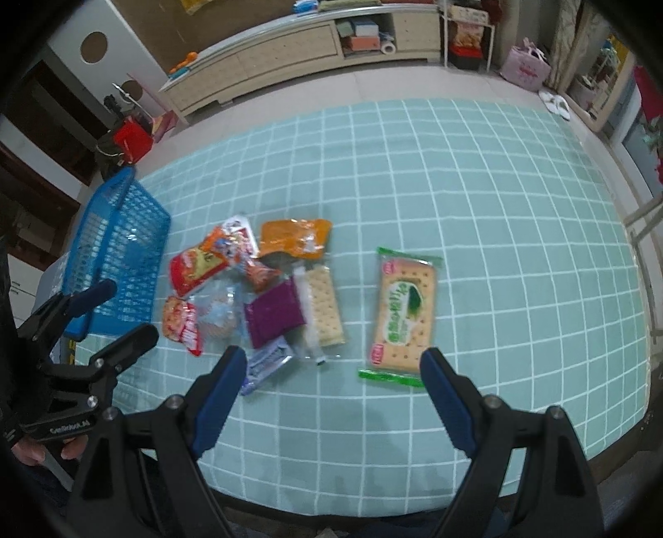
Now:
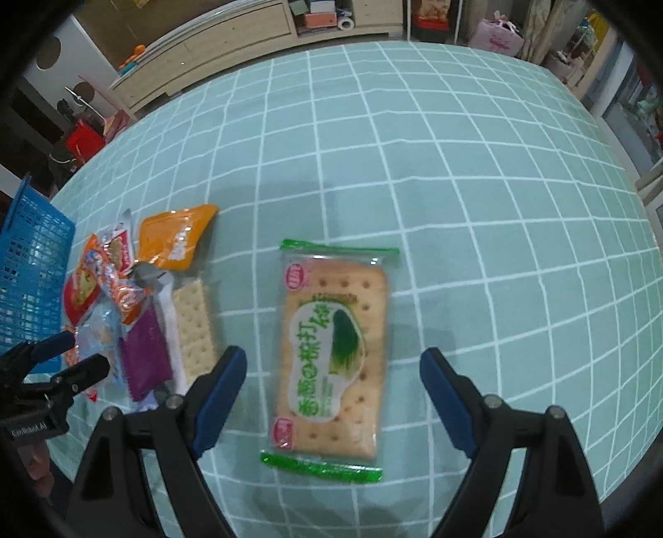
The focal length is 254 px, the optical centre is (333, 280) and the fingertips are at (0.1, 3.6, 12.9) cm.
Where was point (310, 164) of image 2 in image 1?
[391, 202]
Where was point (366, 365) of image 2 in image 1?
[424, 315]
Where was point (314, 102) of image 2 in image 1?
[389, 154]
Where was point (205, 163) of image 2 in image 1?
[314, 189]
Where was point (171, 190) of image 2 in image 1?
[287, 204]
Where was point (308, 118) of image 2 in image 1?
[386, 168]
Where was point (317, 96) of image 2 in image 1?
[390, 149]
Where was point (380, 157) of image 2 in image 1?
[432, 202]
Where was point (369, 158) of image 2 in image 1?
[426, 202]
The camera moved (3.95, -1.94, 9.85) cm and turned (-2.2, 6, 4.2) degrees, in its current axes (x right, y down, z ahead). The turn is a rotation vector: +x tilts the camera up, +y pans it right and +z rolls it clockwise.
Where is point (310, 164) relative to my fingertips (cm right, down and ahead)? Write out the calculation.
Same point in image 1: (391, 202)
Lens distortion: too large to triangulate
Depth ≈ 14.0 cm
Right of the camera ≈ -1.4 cm
Down from the camera ≈ -7.0 cm
Offset = (right, down, depth) - fingertips = (-1.4, -7.0, 14.0) - (0.1, 3.6, 12.9) = (-1.5, -10.6, 1.1) cm
If I closed now, would that point be between the fingertips? no
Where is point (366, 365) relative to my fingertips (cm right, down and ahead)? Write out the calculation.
Same point in image 1: (424, 315)
Lens distortion: small
With the camera's turn undone = (424, 315) rotated by (2.2, -6, -4.2) degrees = (397, 299)
Parallax in y = 299 - 365 = -66 px
Pixels from centre = 299 - 280 = 19 px
Depth = (focal length × move down - pixels from centre × move ahead) / parallax = (254 × (-1.94) - 19 × 9.85) / (-66) = (-492.76 - 187.15) / (-66) = -679.91 / (-66) = 10.3 cm
Right of the camera ≈ 1.4 cm
Down from the camera ≈ 3.6 cm
Offset = (right, down, depth) - fingertips = (1.4, 3.6, 10.3) - (0.1, 3.6, 12.9) = (1.3, 0.0, -2.6) cm
If I closed now, would that point be between the fingertips? maybe
